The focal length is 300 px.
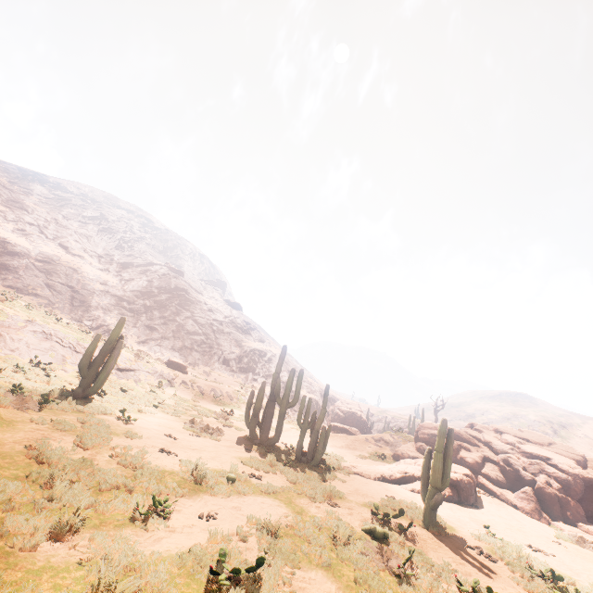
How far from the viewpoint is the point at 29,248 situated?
4394cm

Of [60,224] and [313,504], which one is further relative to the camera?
[60,224]

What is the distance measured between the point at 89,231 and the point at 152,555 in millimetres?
76466

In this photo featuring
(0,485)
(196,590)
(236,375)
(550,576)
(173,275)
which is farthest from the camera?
(173,275)

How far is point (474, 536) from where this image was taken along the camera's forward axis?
1027cm

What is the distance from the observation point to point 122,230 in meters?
72.1

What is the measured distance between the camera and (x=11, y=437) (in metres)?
7.23

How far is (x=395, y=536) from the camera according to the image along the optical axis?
796 centimetres

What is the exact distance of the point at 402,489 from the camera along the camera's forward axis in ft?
47.2

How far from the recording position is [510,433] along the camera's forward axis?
22.7 meters

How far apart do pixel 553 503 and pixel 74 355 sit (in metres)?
30.1

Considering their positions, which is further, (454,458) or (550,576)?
(454,458)

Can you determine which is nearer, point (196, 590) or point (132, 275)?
point (196, 590)

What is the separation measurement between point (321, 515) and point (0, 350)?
17992 mm

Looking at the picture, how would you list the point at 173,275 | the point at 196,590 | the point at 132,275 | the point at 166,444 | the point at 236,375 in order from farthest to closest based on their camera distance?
the point at 173,275 → the point at 132,275 → the point at 236,375 → the point at 166,444 → the point at 196,590

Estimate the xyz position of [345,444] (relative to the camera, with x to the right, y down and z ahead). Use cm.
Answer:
(391, 1188, 2383)

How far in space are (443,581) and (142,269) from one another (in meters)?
65.6

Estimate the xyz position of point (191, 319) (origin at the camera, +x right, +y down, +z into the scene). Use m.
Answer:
(-17.76, 3.83, 50.06)

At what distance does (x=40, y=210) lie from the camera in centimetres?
5916

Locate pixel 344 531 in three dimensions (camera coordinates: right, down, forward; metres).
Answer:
(1.14, 5.60, 7.07)

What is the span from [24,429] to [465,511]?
17.1m

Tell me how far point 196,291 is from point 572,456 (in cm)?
5913

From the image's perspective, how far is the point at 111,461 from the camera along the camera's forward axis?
760 cm
